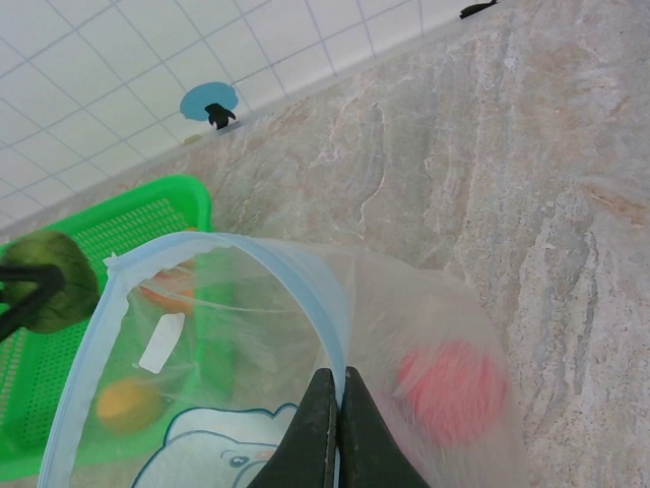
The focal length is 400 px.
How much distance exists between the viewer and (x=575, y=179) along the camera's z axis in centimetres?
35.4

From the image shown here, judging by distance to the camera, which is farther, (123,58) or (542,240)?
(123,58)

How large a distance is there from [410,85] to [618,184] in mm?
252

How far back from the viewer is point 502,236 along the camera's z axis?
14.01 inches

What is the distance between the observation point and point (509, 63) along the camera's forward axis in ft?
1.45

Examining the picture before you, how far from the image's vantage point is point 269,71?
55.9 centimetres

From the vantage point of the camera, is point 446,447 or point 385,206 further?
point 385,206

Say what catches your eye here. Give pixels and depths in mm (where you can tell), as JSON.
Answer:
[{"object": "zip-top bag", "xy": [234, 346]}, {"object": "bench", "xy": [508, 153], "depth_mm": 391}]

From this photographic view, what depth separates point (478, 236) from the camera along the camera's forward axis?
1.195ft

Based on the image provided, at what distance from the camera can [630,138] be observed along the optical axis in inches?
13.85

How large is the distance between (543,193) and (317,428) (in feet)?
1.19

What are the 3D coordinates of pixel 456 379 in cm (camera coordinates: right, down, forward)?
(9.5, 10.1, 29.6)

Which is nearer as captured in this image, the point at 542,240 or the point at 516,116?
the point at 542,240

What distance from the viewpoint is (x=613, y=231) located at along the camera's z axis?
1.058 feet

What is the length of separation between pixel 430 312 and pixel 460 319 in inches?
0.99

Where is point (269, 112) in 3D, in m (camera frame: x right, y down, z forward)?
(-0.087, -0.194, 0.583)

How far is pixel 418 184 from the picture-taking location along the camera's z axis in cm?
41.5

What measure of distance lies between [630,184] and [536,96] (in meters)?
0.13
